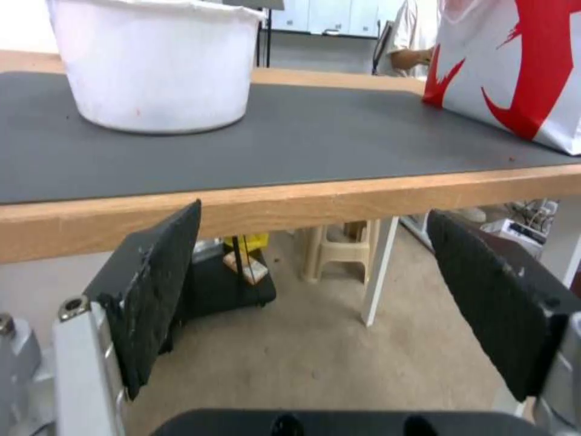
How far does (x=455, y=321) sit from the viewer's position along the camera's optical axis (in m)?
1.358

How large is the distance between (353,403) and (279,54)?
8.638ft

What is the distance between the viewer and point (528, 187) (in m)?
0.354

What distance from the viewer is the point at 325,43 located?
10.110 ft

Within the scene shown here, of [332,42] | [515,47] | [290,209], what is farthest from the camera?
[332,42]

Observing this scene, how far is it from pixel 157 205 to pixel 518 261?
20.8 centimetres

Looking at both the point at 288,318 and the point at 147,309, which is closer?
the point at 147,309

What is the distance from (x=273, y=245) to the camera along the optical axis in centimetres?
167.4

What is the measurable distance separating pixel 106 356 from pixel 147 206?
154 mm

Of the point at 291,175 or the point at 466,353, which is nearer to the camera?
the point at 291,175

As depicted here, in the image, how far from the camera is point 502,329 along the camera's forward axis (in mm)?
88

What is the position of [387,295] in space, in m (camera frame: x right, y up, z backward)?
(0.476, -0.278, -1.452)

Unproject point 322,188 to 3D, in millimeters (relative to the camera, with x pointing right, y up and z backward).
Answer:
(29, 22, -264)

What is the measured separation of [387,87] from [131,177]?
0.674 metres

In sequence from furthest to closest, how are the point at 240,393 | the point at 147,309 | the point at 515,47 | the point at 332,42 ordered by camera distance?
1. the point at 332,42
2. the point at 240,393
3. the point at 515,47
4. the point at 147,309

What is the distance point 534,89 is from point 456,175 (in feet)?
0.645

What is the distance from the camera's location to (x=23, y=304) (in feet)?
2.795

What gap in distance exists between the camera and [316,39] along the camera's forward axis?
3.037 m

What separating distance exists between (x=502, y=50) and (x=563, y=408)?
480 mm

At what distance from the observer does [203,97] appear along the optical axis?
30.3 cm

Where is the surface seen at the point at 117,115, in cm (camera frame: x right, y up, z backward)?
(-17.2, 7.8, -29.0)

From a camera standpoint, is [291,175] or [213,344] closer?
[291,175]

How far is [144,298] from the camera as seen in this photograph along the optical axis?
8.6 centimetres
